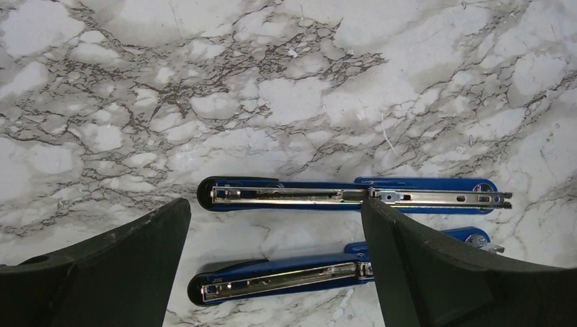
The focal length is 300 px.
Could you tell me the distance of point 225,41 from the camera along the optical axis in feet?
0.833

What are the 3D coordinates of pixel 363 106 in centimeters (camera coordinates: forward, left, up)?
(27.7, -6.7, 5.7)

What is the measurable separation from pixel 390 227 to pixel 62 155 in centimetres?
25.4

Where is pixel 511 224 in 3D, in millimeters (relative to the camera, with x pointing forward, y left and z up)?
(308, -233, -61)

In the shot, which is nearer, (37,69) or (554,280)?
(554,280)

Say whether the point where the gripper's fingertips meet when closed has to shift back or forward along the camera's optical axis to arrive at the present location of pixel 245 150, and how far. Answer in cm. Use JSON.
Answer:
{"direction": "forward", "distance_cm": 10.9}

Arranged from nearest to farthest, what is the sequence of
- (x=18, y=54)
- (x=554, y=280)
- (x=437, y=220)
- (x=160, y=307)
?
(x=554, y=280) < (x=160, y=307) < (x=18, y=54) < (x=437, y=220)

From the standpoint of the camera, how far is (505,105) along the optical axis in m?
0.304

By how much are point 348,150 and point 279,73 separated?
0.309 ft

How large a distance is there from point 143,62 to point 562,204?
1.461ft

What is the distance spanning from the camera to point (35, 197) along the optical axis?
0.231 m

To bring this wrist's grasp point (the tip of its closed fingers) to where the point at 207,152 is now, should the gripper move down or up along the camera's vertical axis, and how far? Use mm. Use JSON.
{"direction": "up", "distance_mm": 31}

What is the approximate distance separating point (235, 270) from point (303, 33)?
215 millimetres

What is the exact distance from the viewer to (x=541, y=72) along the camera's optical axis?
0.311m

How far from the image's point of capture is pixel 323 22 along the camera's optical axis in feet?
0.881

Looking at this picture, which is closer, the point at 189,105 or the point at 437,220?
the point at 189,105

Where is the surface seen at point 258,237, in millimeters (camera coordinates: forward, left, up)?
(262, 29, -63)

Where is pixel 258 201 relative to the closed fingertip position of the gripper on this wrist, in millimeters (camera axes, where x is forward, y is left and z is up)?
(85, 19, -8)

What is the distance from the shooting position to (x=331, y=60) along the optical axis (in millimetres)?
271

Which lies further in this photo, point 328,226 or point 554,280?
point 328,226

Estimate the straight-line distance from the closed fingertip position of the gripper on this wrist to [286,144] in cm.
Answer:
12.2

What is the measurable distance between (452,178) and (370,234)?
197 mm

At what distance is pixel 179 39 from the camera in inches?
9.73

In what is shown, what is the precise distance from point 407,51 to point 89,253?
11.71 inches

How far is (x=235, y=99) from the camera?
25.6 centimetres

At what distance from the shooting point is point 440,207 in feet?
0.866

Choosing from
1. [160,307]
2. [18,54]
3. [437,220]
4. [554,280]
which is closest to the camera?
[554,280]
